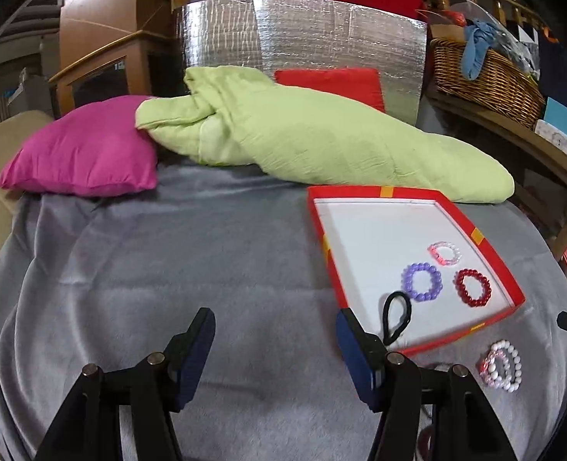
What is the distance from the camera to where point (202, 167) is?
426 millimetres

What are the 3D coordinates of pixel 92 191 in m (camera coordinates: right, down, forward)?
(-0.355, -0.082, 0.334)

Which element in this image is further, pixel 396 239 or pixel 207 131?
pixel 207 131

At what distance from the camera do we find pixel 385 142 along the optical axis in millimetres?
372

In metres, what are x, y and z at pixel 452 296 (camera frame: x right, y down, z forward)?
(0.208, 0.074, 0.226)

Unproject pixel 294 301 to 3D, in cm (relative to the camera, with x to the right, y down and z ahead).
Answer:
(1.2, 7.3, 23.8)

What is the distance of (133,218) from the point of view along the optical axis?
37.2 centimetres

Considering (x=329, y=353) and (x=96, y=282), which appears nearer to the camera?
(x=329, y=353)

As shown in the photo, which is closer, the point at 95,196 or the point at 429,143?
the point at 95,196

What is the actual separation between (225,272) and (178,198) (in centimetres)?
23.4

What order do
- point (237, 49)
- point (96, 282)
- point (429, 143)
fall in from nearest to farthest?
point (96, 282) → point (429, 143) → point (237, 49)

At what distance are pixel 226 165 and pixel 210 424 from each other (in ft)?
1.328

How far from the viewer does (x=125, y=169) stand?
341 millimetres

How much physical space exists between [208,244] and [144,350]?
16.6 cm

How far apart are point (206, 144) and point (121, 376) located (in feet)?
1.238

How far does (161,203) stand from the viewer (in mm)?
408

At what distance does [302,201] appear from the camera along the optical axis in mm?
393

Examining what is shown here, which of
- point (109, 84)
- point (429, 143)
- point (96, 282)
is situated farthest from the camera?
point (109, 84)

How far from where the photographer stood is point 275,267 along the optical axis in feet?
0.900

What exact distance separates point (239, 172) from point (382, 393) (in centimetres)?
42.5

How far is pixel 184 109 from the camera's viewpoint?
356 mm

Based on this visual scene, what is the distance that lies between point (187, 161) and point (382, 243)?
38.0cm

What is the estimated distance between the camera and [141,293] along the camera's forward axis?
0.235 metres
